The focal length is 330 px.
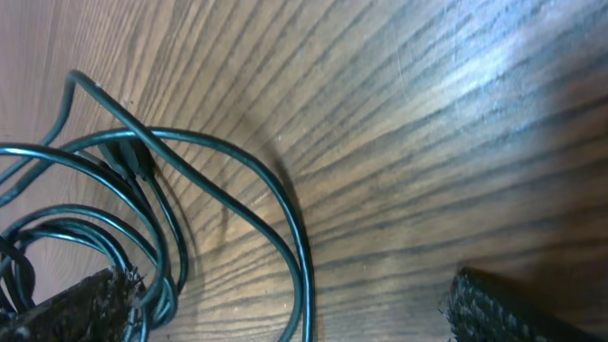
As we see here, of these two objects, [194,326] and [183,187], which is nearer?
[183,187]

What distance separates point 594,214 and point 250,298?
145 millimetres

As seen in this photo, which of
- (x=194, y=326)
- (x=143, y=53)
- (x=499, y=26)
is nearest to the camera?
(x=499, y=26)

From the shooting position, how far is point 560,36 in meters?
0.072

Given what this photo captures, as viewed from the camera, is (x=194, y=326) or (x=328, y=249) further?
(x=194, y=326)

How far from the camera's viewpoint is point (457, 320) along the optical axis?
95mm

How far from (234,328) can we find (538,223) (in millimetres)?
163

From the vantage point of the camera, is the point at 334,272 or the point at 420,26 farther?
the point at 334,272

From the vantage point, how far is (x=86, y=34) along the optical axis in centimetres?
21.6

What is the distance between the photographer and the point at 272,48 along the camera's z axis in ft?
0.397

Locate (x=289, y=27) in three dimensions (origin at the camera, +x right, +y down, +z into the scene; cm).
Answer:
(-0.5, -5.1, 11.4)

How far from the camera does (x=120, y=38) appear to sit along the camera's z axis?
18.8 cm

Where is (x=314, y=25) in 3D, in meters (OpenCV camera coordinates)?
(0.003, -0.049, 0.108)

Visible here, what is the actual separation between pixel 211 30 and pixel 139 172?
0.104 m

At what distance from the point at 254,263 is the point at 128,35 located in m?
0.147

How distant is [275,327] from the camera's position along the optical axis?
0.162m

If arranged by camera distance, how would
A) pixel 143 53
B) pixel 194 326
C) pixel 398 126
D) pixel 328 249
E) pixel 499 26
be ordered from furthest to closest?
pixel 194 326 > pixel 143 53 > pixel 328 249 > pixel 398 126 > pixel 499 26

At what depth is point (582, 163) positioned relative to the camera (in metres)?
0.075

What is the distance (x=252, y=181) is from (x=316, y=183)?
3.6 cm

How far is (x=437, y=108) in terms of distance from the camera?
0.298ft

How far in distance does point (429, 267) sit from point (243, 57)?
0.104m

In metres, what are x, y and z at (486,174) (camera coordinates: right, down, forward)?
(0.049, 0.001, 0.087)

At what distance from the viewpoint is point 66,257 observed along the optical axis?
15.81 inches
